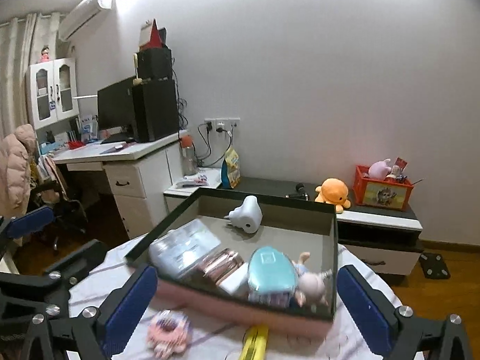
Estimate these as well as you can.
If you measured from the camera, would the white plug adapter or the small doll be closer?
The small doll.
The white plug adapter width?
About 0.057 metres.
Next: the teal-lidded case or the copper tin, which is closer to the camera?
The teal-lidded case.
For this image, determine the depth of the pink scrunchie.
About 0.208 metres.
